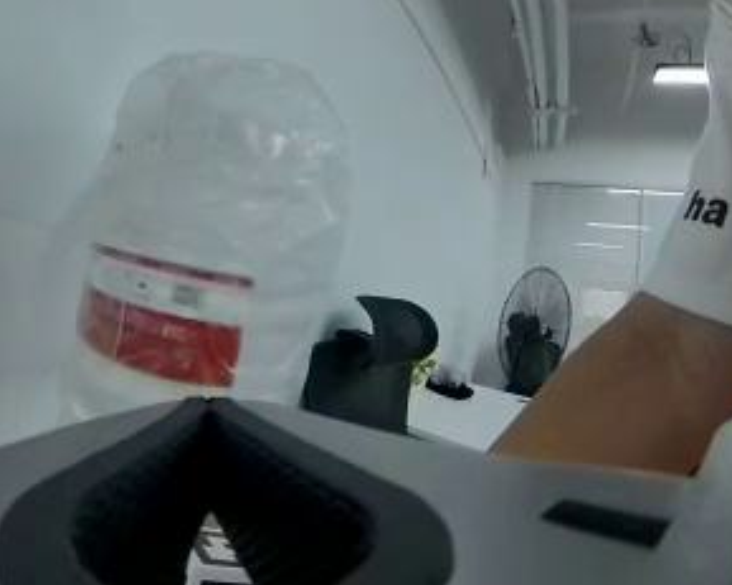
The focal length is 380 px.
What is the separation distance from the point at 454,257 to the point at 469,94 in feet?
3.094

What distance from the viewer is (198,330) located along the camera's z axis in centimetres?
27.9

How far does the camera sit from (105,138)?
1.164 ft

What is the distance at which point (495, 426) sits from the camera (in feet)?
4.567

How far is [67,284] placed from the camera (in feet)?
1.156

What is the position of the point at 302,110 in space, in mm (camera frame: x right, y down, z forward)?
(-45, -151, 296)

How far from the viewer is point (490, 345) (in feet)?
13.276

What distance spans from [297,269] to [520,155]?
4.067 metres

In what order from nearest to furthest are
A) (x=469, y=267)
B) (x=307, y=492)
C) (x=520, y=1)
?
(x=307, y=492) → (x=520, y=1) → (x=469, y=267)

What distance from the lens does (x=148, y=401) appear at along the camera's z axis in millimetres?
269

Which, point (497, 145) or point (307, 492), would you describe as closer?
point (307, 492)

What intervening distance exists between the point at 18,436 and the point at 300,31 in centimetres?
85.6

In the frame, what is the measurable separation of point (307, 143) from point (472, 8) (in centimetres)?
260.7

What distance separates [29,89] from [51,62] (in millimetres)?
46

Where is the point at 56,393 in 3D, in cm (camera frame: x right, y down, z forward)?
(-35.8, 14.6, 36.5)

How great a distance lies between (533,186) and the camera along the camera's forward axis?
3.892 metres

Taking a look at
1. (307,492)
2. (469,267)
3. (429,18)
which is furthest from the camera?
(469,267)

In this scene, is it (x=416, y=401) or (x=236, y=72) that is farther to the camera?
(x=416, y=401)

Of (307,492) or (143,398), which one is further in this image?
(143,398)

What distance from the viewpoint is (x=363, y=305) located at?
88.2 centimetres

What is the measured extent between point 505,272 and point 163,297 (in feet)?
13.579

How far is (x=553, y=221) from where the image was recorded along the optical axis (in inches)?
154.56

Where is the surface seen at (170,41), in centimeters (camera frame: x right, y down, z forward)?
(-24.7, -35.1, 40.8)
